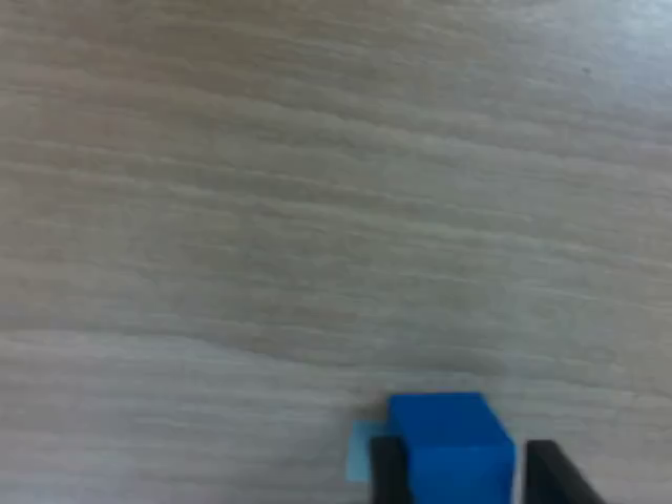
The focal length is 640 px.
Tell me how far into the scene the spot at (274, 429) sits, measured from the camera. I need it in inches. around 7 inches
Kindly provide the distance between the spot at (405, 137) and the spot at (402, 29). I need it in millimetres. around 23 millimetres
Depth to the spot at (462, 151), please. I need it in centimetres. around 15 centimetres
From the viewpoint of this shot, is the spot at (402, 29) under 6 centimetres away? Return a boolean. false
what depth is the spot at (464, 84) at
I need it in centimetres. around 15 centimetres
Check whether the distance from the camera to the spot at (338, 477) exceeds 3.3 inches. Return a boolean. true
